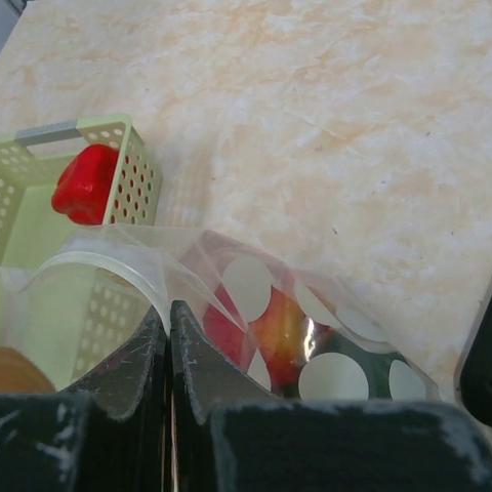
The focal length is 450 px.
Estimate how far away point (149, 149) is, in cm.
48.5
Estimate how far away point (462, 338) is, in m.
0.29
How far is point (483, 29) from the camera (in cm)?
37.8
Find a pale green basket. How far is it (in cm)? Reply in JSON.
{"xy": [2, 228], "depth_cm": 51.0}
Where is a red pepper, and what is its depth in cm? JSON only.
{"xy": [81, 195], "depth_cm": 40.4}
